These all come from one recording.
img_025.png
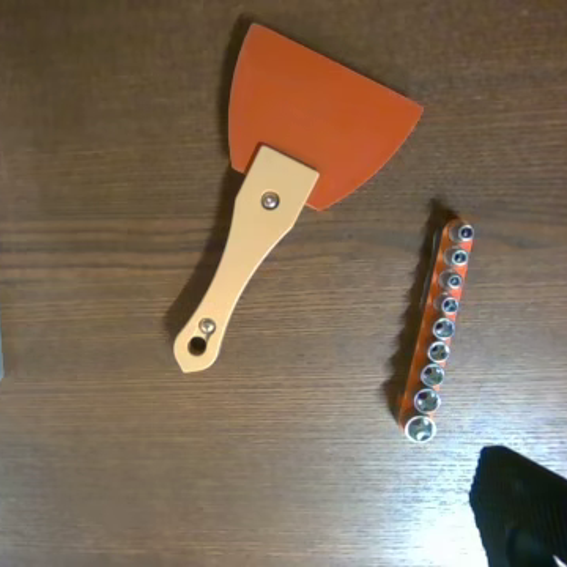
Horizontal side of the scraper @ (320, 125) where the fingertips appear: left
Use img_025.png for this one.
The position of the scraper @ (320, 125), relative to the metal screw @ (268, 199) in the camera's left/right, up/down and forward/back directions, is 2.7 cm to the right, 3.8 cm up and 0.7 cm back.
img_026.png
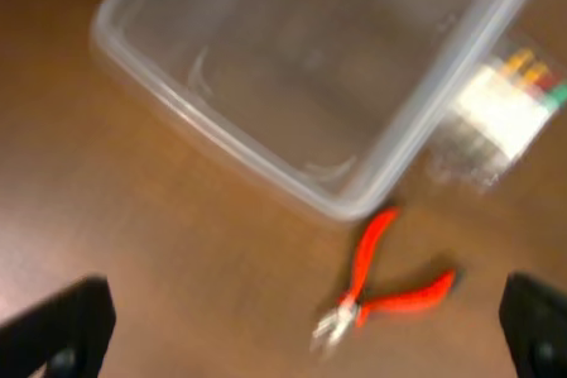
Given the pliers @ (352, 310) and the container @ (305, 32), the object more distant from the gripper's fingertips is the container.
